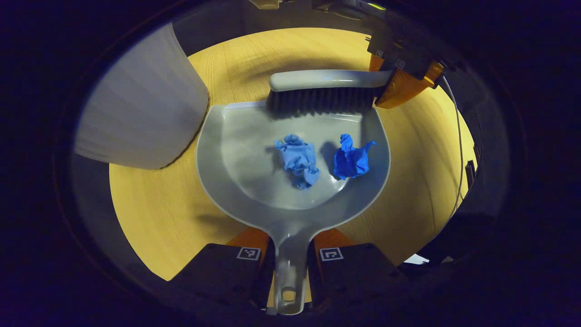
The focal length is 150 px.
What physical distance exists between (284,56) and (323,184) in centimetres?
26.3

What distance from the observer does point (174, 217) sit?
0.486ft

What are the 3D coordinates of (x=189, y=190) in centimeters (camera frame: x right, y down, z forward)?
(-13.2, 3.5, 15.6)

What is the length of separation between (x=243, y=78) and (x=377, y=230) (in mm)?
321

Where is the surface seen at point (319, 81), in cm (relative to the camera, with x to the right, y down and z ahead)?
(2.5, -8.2, 10.2)

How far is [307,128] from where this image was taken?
16.0 cm

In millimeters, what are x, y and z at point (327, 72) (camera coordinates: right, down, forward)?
(32, -92, 98)

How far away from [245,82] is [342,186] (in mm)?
220

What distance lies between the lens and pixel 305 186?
0.15m

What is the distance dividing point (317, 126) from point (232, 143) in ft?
0.34

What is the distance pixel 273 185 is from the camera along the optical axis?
154mm

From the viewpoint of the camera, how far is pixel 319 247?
3.31 inches

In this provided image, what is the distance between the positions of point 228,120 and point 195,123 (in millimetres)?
48

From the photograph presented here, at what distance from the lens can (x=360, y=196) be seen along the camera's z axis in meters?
0.13

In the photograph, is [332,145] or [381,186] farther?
[332,145]

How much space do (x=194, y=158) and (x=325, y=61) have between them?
11.21 inches

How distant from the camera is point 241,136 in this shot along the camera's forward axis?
0.528 feet

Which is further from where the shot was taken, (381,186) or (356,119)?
(356,119)

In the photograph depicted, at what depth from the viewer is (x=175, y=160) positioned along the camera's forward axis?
0.538ft

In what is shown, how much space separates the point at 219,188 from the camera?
13.4 centimetres
